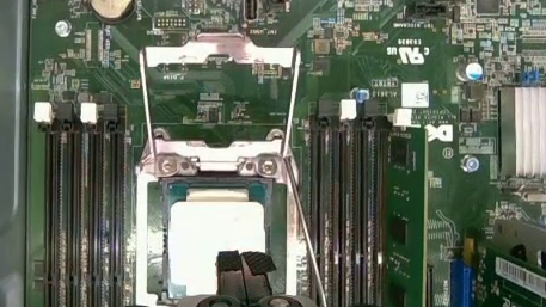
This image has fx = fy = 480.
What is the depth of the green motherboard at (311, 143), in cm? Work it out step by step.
Real size ≈ 23.1 cm
Edge pixels: (29, 143), (525, 143)
Size in the image = 525 - 29 = 496 px
Depth = focal length × real size / size in the image = 480 × 23.1 / 496 = 22.4 cm
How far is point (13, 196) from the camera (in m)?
0.215
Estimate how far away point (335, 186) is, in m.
0.222
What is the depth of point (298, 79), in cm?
22.5
